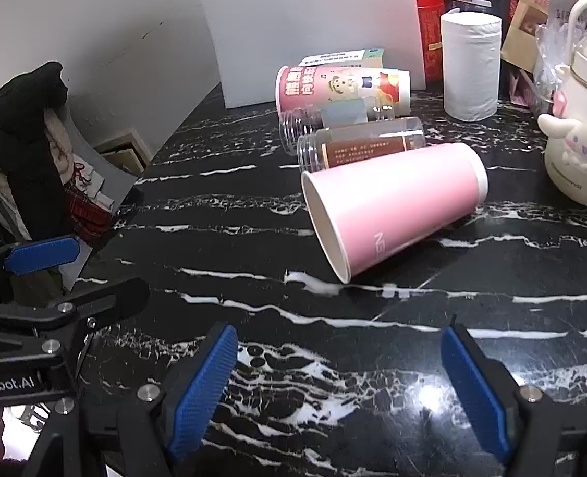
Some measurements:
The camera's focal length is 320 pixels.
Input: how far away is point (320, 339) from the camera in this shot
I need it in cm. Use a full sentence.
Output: The distance from the camera to point (320, 339) is 23.5 cm.
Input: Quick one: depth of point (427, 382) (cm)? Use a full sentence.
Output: Along the camera's viewing axis, point (427, 382) is 18.8 cm out.
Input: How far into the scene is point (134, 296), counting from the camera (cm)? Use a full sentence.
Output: The camera sees point (134, 296) at a depth of 13.9 cm.
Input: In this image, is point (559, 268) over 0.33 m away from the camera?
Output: No
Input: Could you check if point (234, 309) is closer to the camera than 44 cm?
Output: Yes
